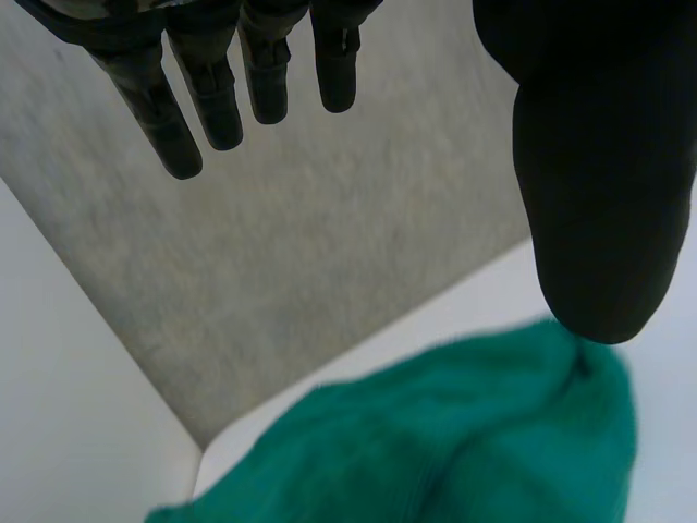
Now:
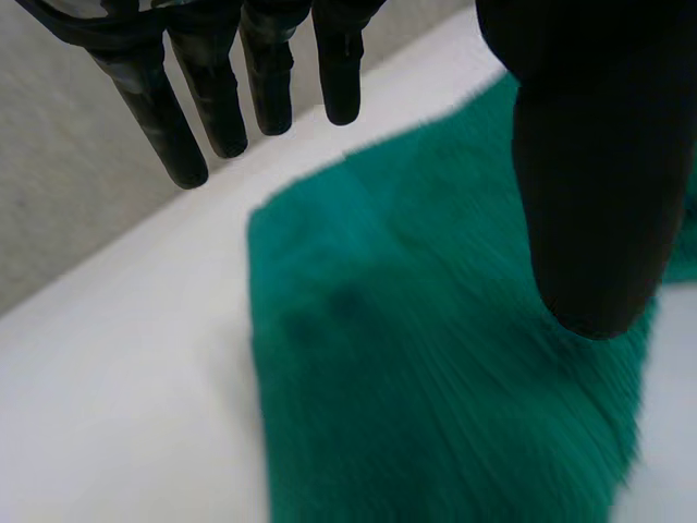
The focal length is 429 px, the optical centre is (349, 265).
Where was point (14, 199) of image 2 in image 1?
[391, 233]
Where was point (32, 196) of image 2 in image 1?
[404, 231]
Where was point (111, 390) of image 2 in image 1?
out of view
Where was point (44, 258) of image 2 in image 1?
[402, 291]
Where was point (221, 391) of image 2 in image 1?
out of view
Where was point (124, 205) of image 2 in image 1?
[476, 245]
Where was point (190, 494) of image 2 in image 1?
out of view
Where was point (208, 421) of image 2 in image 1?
out of view
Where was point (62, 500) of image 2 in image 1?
out of view
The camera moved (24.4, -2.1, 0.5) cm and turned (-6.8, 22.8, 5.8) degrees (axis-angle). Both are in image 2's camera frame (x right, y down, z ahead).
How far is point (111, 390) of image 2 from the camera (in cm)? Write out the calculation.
Same point in image 1: out of view, so can't triangulate
Depth ≈ 25.8 cm
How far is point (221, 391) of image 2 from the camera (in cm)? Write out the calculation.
Same point in image 1: out of view, so can't triangulate
Depth ≈ 21.3 cm
